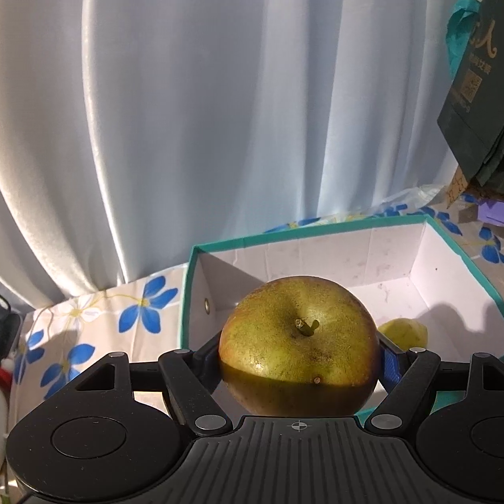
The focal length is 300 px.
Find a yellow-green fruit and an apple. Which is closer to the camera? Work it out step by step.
Yellow-green fruit: at (409, 334), depth ≈ 27.7 cm
Apple: at (298, 350), depth ≈ 10.0 cm
Compare the depths: 10.0 < 27.7
Closer: apple
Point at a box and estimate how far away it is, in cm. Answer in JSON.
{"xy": [400, 265], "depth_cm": 39.6}
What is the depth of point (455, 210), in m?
0.556
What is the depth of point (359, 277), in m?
0.395
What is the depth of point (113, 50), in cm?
21.1
